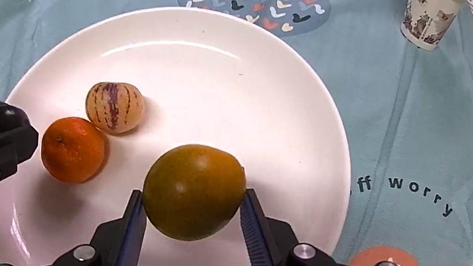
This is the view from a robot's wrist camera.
What width must the gripper clear to close on the yellow-green fruit at pixel column 195, row 188?
A) 104 mm
B) 37 mm
C) 62 mm
D) 173 mm

B) 37 mm

which one closer to camera, the white plate or the yellow-green fruit at pixel column 195, row 188?
A) the white plate
B) the yellow-green fruit

B) the yellow-green fruit

Tell me how far into the scene the paper cup sits, measured from the camera.
A) 65 mm
B) 211 mm
C) 36 mm
D) 117 mm

B) 211 mm

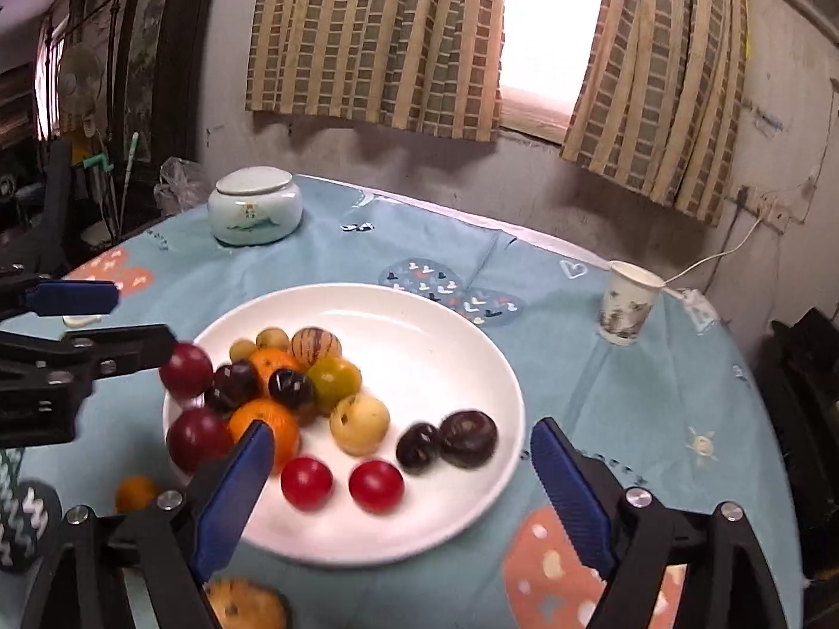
which one closer to camera, the white oval plate or the pale ceramic jar at pixel column 256, row 206?
A) the white oval plate
B) the pale ceramic jar

A) the white oval plate

Tell me how far into the scene the yellow speckled fruit at pixel column 362, row 419 sits, measured from the camera.
A) 119 mm
B) 391 mm
C) 215 mm
D) 65 mm

C) 215 mm

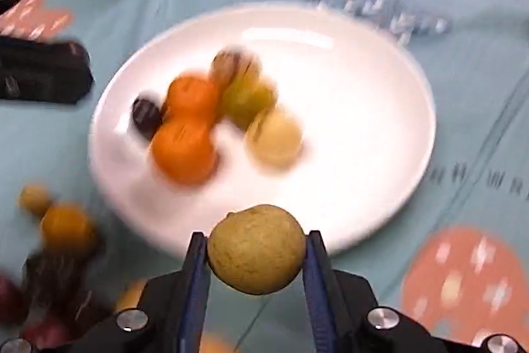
which one closer to camera, the white plate or the pale round fruit at pixel column 272, row 136?
A) the white plate
B) the pale round fruit

B) the pale round fruit

Tell me how far into the scene the yellowish fruit at pixel column 255, row 251 sits, measured from the camera.
A) 211 mm
B) 420 mm
C) 106 mm
D) 837 mm

C) 106 mm

